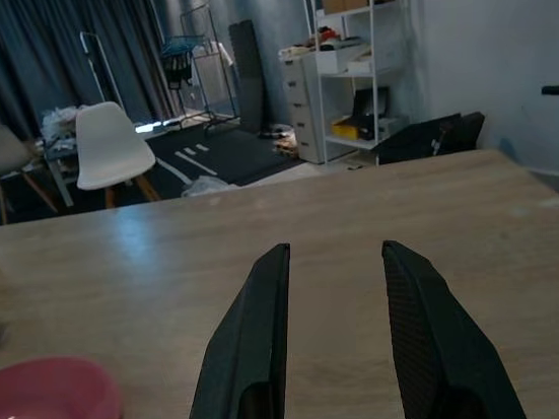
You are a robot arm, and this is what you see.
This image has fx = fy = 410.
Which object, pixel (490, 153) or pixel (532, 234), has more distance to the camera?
pixel (490, 153)
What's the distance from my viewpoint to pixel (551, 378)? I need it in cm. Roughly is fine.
24 cm
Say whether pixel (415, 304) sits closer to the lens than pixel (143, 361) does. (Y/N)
Y
